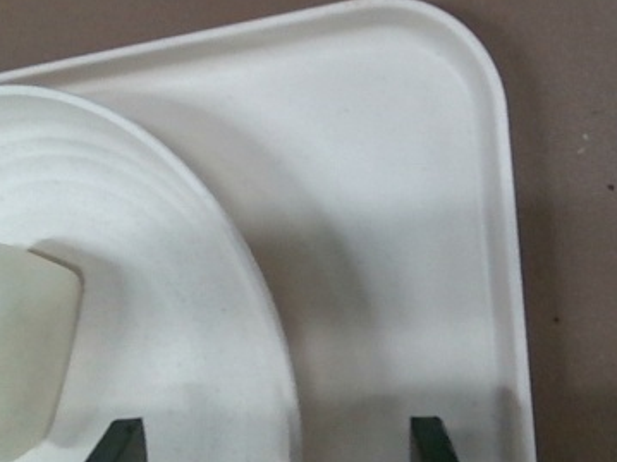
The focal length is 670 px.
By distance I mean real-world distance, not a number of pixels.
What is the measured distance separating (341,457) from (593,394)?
7.0 centimetres

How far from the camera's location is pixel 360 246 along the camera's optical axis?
186 millimetres

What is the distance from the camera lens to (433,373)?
7.07 inches

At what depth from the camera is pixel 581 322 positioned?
16.8 cm

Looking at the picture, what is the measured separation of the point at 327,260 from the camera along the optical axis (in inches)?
7.48

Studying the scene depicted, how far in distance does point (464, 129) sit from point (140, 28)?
0.368ft

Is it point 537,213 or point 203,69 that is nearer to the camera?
point 537,213

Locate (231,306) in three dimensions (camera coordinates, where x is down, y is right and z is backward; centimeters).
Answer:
(2.2, -2.3, -20.1)

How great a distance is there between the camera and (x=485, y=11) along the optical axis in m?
0.175

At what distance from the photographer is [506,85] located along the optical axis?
17.4cm

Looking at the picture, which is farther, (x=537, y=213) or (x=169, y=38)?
(x=169, y=38)

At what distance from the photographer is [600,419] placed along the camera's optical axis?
0.167m

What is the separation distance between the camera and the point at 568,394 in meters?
0.170

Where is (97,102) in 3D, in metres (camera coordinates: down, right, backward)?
(-0.042, -0.069, -0.217)

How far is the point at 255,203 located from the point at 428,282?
56 mm

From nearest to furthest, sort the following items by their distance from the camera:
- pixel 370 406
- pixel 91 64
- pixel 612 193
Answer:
1. pixel 612 193
2. pixel 370 406
3. pixel 91 64

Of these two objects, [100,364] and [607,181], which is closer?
[607,181]

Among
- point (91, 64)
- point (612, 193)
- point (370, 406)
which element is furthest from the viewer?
point (91, 64)

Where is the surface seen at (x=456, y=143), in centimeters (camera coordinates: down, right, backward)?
(-2.3, 3.9, -17.5)

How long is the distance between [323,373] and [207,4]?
0.118 metres

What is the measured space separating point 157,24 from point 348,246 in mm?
96

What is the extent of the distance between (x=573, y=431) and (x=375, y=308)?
59 millimetres

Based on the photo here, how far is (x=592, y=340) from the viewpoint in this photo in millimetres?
168
